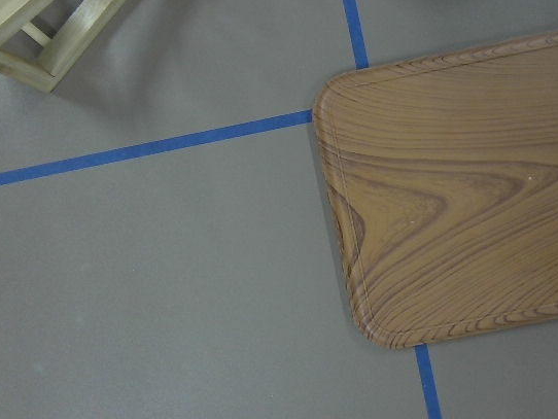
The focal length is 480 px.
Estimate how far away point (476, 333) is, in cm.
35.7
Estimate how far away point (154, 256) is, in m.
0.377
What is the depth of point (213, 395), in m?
0.371
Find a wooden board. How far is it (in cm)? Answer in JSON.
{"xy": [491, 193], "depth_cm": 35.6}
